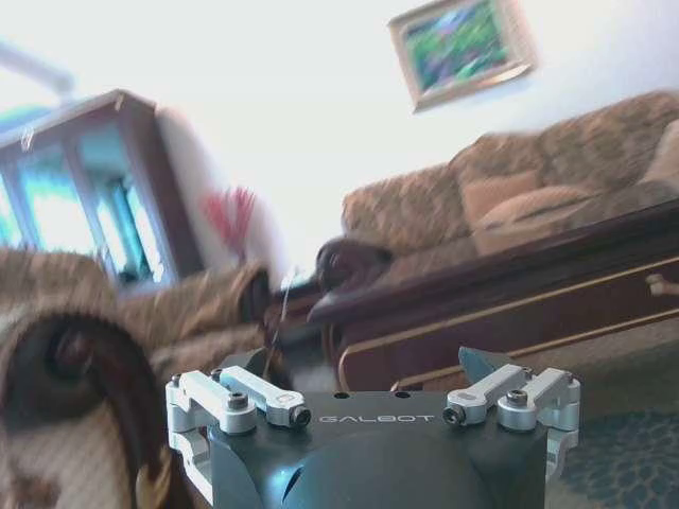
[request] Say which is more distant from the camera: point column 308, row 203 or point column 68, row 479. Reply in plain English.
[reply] Of point column 308, row 203 and point column 68, row 479, the one with the larger depth is point column 308, row 203.
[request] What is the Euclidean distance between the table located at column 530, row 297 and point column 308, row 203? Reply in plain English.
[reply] The real-world distance between the table located at column 530, row 297 and point column 308, row 203 is approximately 2.33 m.
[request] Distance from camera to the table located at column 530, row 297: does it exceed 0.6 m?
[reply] Yes
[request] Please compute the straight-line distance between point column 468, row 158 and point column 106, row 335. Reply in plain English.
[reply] Point column 106, row 335 lies at a distance from point column 468, row 158 of about 2.30 m.
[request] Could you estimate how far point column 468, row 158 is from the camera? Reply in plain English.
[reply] From the lens, point column 468, row 158 is about 2.58 m away.
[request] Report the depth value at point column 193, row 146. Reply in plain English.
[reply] In this image, the depth of point column 193, row 146 is roughly 3.08 m.
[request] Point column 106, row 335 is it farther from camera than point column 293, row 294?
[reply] No
